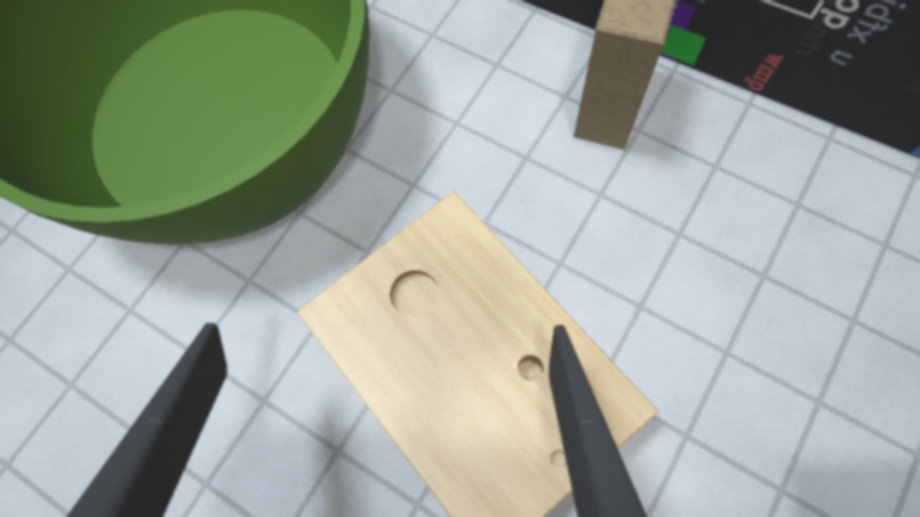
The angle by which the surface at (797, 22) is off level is 90 deg.
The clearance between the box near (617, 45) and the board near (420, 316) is 4.6 centimetres.
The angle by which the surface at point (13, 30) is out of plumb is 11 deg.
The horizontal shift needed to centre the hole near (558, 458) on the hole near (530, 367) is 2.4 centimetres.
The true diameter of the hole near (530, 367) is 0.7 centimetres.
